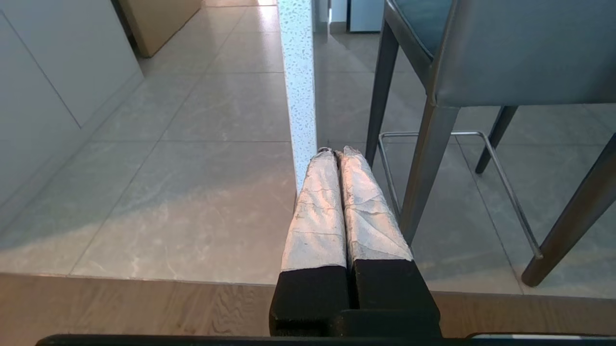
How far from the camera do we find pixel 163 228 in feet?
3.258

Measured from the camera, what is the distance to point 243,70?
1.766m

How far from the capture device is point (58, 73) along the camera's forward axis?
120.0 cm

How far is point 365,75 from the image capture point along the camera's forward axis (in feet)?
5.499

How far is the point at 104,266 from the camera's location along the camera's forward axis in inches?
35.58

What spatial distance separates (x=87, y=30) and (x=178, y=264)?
3.752 ft

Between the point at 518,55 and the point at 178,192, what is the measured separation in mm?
1036

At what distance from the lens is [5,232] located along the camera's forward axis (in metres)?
1.014

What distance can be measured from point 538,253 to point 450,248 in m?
0.219

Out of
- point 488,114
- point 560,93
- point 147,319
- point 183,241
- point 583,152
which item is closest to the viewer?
point 560,93

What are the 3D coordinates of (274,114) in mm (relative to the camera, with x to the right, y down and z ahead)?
(-159, -293, 1441)

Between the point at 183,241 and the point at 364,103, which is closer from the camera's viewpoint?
the point at 183,241

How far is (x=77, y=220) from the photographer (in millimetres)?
1030

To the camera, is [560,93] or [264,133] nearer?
[560,93]

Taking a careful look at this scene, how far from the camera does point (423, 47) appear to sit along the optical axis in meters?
0.514

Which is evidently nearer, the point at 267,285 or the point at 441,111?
the point at 441,111

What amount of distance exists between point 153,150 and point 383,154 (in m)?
0.920

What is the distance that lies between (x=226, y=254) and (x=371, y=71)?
4.162 ft

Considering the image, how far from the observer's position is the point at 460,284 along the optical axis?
2.721 ft

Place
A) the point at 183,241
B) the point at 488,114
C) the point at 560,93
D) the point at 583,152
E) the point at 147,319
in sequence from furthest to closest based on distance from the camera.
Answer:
the point at 488,114, the point at 583,152, the point at 183,241, the point at 147,319, the point at 560,93

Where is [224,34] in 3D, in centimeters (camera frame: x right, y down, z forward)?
(-59.6, -100.3, 217.4)

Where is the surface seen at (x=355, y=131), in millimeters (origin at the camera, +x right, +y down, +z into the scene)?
(195, -195, 1323)

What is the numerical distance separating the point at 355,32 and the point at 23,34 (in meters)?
1.736
